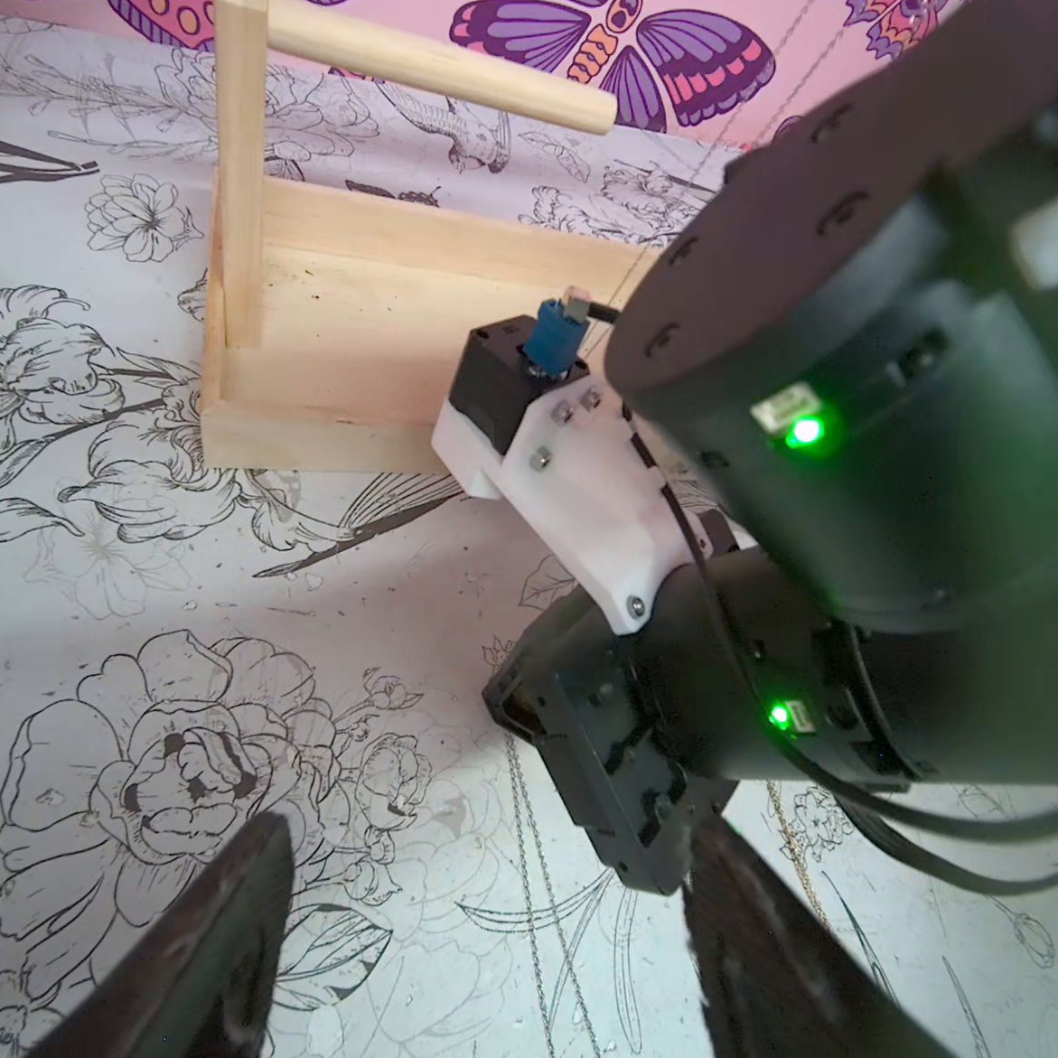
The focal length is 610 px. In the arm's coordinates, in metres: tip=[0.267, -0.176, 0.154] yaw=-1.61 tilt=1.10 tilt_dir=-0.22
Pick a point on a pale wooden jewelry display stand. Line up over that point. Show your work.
Pale wooden jewelry display stand: at (330, 351)
Going straight down, the gripper lands at: (356, 906)
Error right in the picture ≈ -0.043 m
Error up in the picture ≈ 0.234 m
Picture right, in the arm's axes = (cos(yaw), sin(yaw)) = (cos(-1.61), sin(-1.61)) = (-0.039, -0.999)
Picture up, in the arm's axes = (-sin(yaw), cos(yaw)) = (0.999, -0.039)
Move = error right × picture right + error up × picture up = -0.043 × (-0.039, -0.999) + 0.234 × (0.999, -0.039) = (0.235, 0.034) m
Goal = tip + move = (0.267, -0.176) + (0.235, 0.034) = (0.502, -0.142) m
Distance to move = √(0.235² + 0.034²) = 0.237 m
Lined up before moving (within 0.02 m)? 0.237 ≥ 0.02, so no
